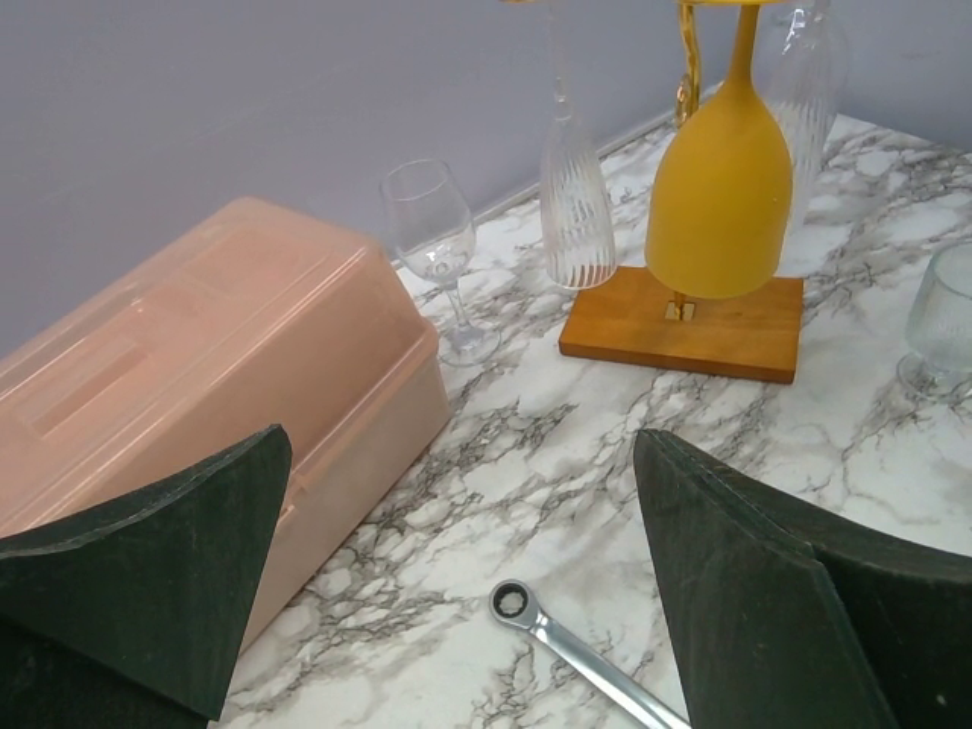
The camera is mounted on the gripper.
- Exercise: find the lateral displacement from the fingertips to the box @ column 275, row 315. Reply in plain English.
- Looks like 13.5 cm to the left.
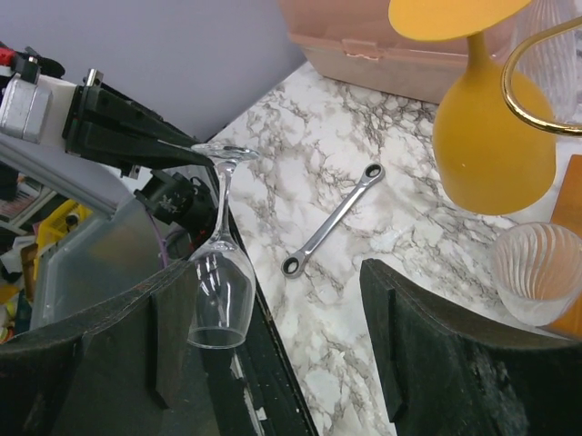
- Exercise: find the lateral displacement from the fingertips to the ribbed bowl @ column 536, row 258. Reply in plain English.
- Looks like 17.2 cm to the right.
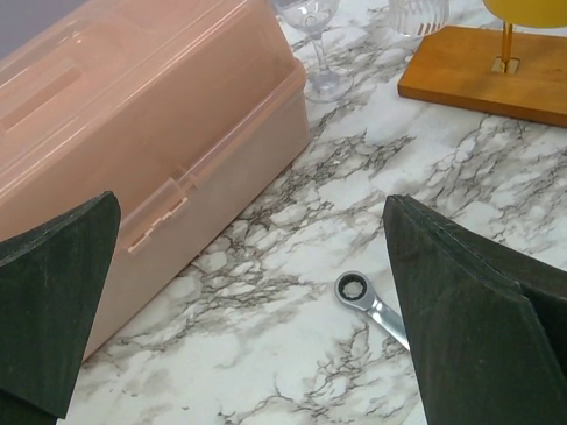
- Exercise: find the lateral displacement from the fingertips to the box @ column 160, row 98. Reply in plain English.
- Looks like 8.6 cm to the left.
